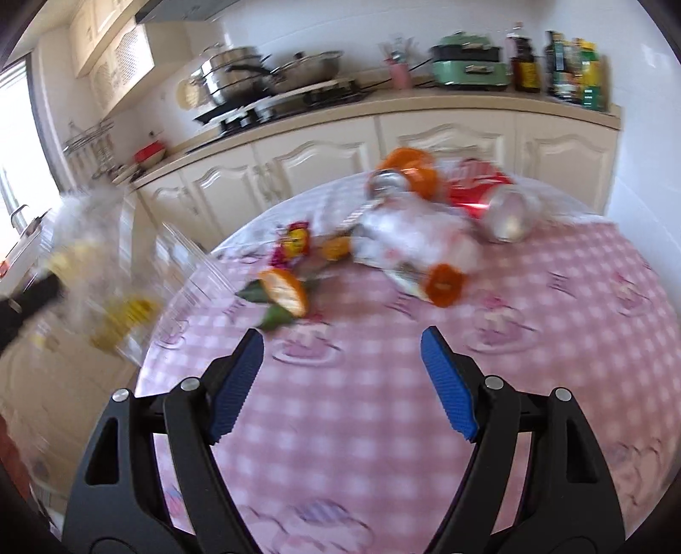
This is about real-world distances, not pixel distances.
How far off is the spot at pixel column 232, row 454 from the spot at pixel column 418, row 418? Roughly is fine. 0.12 meters.
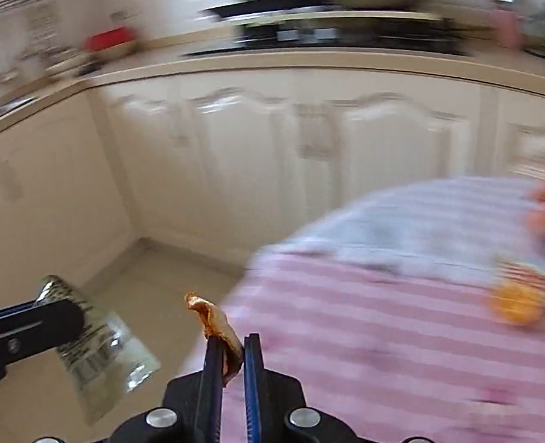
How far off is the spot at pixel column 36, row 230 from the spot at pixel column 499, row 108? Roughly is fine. 1.32 meters.
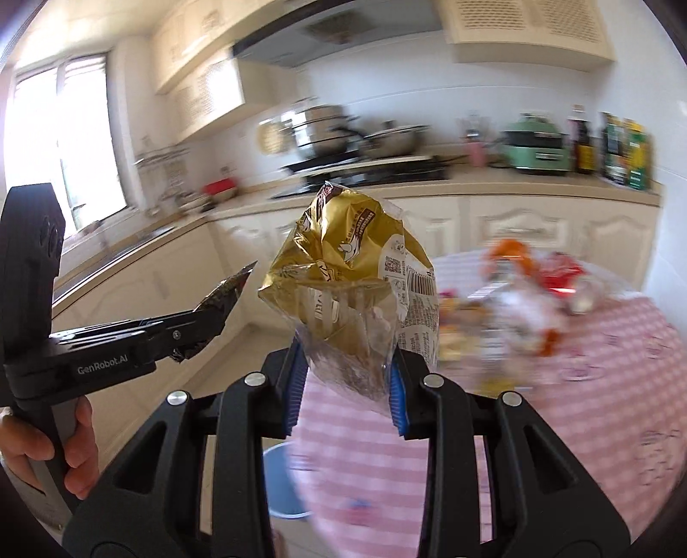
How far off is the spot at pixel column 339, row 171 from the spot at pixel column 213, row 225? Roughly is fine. 0.74 meters.
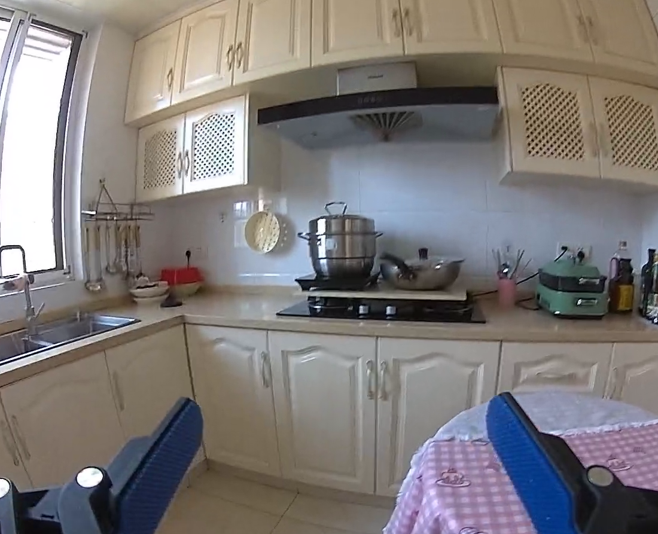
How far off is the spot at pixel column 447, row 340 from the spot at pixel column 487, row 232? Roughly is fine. 0.68 meters.
